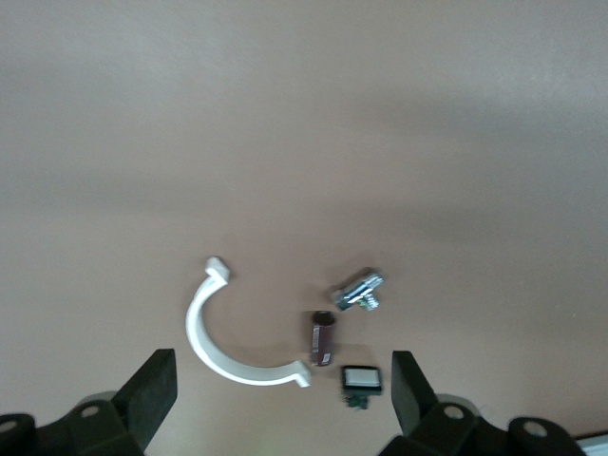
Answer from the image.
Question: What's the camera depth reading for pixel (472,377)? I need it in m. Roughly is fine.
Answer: about 0.48 m

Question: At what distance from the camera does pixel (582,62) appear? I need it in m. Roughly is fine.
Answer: about 0.33 m

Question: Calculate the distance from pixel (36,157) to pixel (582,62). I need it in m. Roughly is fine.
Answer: about 0.54 m

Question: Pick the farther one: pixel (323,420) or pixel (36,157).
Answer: pixel (323,420)

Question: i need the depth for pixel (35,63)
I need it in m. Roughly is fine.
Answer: about 0.35 m

